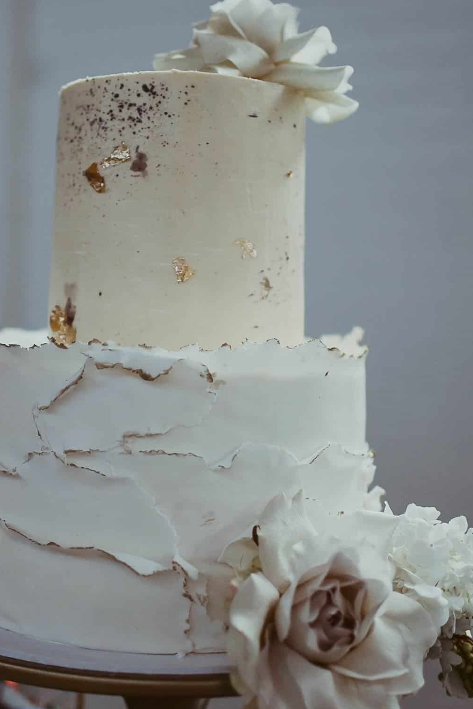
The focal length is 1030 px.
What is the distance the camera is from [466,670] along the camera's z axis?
2.45 ft

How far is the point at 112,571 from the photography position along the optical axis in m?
0.79

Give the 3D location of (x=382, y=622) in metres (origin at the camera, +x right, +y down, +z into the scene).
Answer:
(0.10, 0.18, 0.70)

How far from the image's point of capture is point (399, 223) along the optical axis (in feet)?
5.21

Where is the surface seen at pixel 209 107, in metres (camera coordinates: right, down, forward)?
(-0.02, -0.20, 0.83)

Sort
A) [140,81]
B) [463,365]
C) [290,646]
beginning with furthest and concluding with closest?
1. [463,365]
2. [140,81]
3. [290,646]

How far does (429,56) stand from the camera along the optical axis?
1.55 m

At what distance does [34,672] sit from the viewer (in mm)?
729

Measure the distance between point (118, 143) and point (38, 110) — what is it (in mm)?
1181

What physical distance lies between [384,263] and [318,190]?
162mm

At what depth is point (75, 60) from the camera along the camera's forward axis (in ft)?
6.18

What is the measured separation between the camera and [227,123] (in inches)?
32.9

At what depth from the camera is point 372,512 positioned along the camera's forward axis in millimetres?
784

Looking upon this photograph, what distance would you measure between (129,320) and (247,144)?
0.17 metres

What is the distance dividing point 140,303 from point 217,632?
0.27m

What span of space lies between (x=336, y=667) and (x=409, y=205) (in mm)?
1018

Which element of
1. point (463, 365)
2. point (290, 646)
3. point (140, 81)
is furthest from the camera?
point (463, 365)

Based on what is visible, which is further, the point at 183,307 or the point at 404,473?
the point at 404,473

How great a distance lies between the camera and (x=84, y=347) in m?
0.81

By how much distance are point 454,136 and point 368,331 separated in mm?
318

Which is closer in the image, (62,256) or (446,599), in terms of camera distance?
(446,599)

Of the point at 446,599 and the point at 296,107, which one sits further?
the point at 296,107

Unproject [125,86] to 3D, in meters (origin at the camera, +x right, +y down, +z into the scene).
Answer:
(-0.09, -0.22, 0.83)
